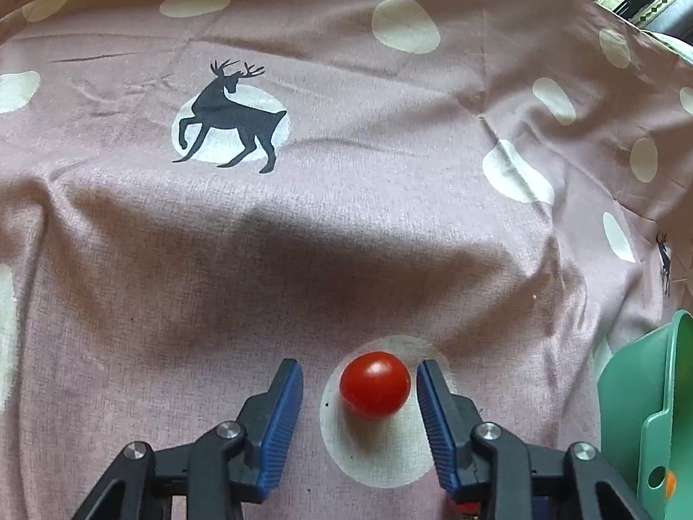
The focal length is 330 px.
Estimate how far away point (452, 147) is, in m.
0.215
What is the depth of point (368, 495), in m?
0.122
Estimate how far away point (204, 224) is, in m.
0.107
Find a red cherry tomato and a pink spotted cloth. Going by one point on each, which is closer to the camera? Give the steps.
Red cherry tomato: at (374, 384), depth: about 11.9 cm
Pink spotted cloth: at (486, 150), depth: about 22.5 cm
Compare the depths: 11.9 < 22.5
Closer: red cherry tomato
